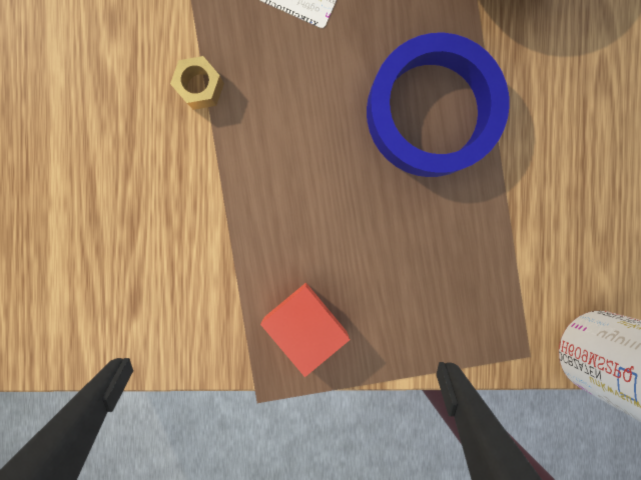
In the actual world, the spot at pixel (436, 52) is how far from the nut located at (190, 71) in cm? Answer in JSON. Answer: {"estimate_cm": 18.5}
How much distance separates the camera from the nut located at (190, 71) in cm? Answer in JSON. Answer: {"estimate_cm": 30.8}
From the camera, how far is the block located at (304, 329) in cm? Answer in JSON. Answer: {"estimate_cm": 29.7}
What's the z-distance of the spot at pixel (289, 128) from the camera in cm? Answer in JSON. Answer: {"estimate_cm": 32.0}
What's the z-distance of the spot at pixel (231, 174) from the camera in cm? Answer in JSON. Answer: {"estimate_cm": 31.9}
